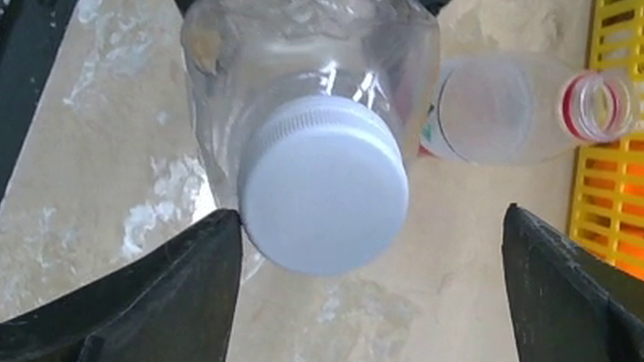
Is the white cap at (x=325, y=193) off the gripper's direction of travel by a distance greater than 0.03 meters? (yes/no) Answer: no
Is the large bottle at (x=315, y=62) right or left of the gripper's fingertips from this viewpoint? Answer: left
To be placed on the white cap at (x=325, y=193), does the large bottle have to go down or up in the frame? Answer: down
